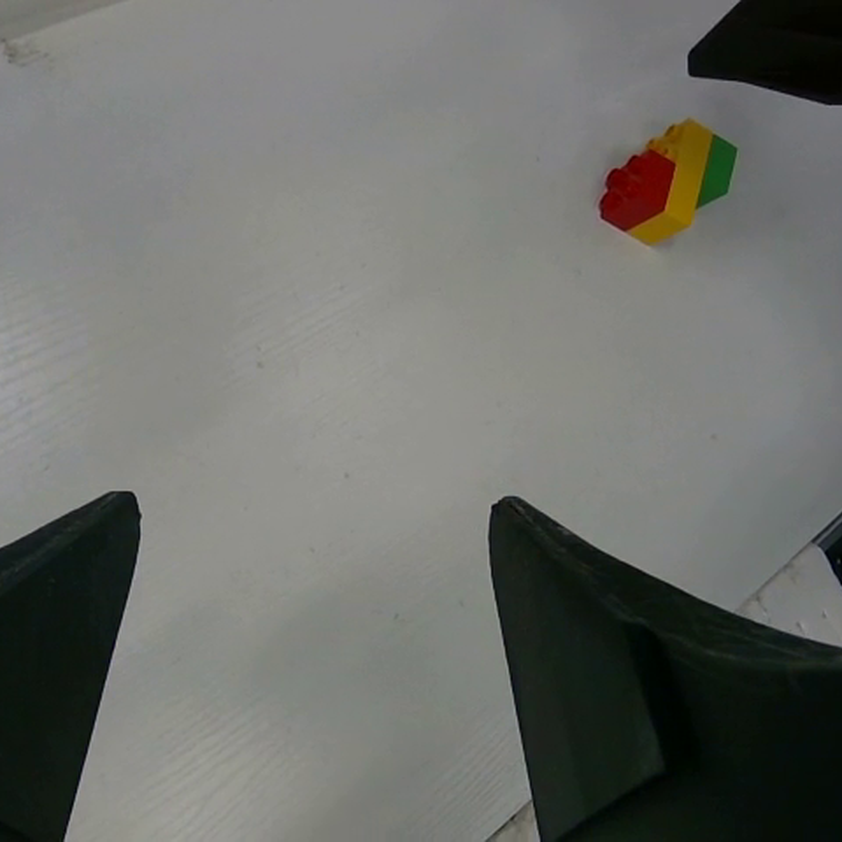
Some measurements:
Q1. Shifting the gripper to the camera's left: is that moving closer to the red lego at (x=639, y=188)?
A1. No.

Q2. If the gripper slid straight sideways into the green brick at (x=723, y=153), which side of the green brick at (x=723, y=153), as the camera sees it, would not take the hit, left or right?
A2. Right.

